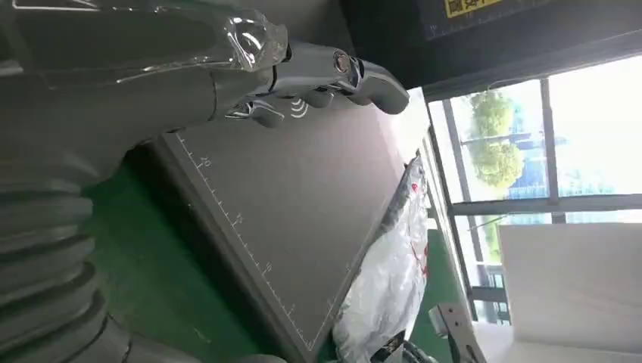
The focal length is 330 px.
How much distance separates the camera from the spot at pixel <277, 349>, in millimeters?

Its depth is about 266 millimeters.

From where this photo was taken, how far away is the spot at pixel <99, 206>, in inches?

The spot at pixel <99, 206> sits about 7.6 inches away.

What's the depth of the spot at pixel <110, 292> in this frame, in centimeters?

The spot at pixel <110, 292> sits about 19.3 centimeters away.

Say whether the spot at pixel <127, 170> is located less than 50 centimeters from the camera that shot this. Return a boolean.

True

